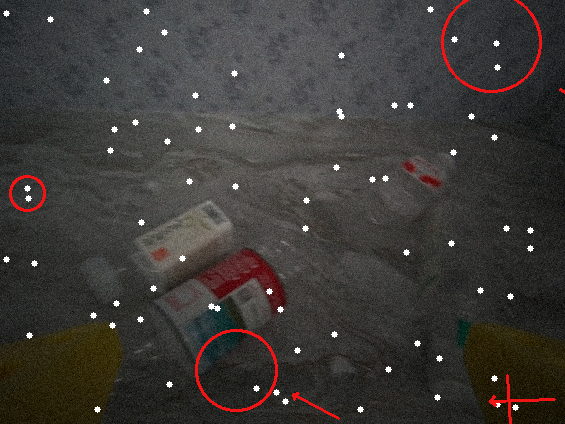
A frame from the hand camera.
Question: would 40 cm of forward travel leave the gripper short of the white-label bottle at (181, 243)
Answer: no

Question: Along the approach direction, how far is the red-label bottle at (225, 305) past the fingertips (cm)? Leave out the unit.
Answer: 13.3

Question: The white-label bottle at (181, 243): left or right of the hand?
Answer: left

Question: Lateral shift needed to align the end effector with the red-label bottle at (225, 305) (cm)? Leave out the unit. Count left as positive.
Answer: +4.8

